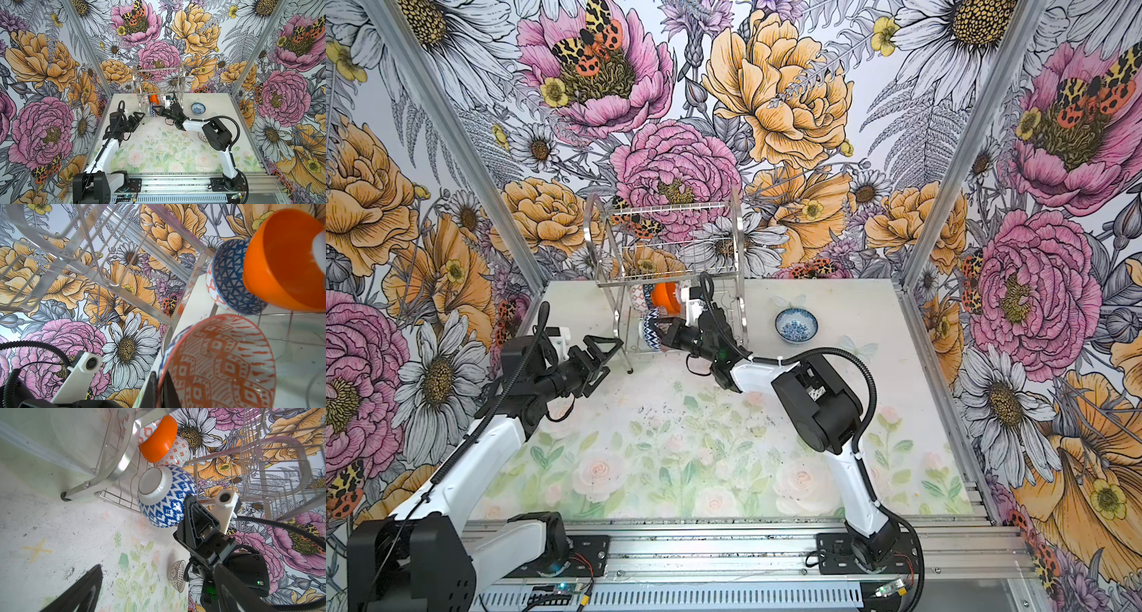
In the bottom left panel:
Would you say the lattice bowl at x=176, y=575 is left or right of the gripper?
right
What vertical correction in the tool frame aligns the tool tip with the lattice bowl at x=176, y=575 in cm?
33.5 down
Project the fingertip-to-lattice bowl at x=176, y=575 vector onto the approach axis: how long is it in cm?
21.9
